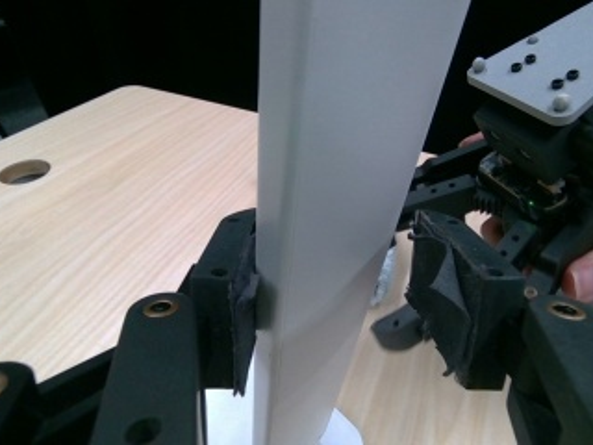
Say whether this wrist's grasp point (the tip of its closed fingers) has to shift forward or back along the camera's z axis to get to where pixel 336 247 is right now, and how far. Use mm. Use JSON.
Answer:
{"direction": "back", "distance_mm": 29}

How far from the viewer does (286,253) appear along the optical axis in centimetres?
7.8

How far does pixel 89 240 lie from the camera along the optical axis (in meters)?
0.352

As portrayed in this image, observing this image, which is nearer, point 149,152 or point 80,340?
point 80,340

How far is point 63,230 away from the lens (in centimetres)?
36.1

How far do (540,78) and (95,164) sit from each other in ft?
1.425

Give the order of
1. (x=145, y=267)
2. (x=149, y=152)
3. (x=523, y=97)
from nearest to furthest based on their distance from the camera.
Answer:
1. (x=523, y=97)
2. (x=145, y=267)
3. (x=149, y=152)

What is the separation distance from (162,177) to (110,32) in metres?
1.078

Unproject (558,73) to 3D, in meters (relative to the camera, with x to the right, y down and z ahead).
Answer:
(0.105, -0.060, 0.158)

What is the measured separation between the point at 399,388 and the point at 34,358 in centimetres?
23.6

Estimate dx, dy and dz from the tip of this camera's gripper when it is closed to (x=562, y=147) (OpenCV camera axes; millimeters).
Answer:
(98, -39, 49)

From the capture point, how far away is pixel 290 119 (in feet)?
0.200

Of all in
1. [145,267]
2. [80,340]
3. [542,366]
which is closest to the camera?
[542,366]

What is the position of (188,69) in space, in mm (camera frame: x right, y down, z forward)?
(-315, -444, 1173)

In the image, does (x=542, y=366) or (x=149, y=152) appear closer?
(x=542, y=366)

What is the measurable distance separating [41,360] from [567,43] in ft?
1.104

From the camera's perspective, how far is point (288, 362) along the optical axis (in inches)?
4.09

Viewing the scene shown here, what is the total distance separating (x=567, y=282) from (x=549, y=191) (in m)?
0.042

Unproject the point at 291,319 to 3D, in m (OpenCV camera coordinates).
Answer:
(-0.001, 0.022, 0.091)

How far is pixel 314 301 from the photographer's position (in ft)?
0.302

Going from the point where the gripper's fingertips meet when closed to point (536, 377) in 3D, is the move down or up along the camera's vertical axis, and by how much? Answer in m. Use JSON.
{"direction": "down", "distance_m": 0.019}

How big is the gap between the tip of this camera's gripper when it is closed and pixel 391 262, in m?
0.225

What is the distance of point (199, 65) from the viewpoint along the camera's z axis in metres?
1.138

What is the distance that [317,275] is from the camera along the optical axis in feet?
0.284

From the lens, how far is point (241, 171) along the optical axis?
1.468ft

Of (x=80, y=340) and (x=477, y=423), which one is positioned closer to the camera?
(x=477, y=423)

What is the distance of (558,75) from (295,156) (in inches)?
5.83
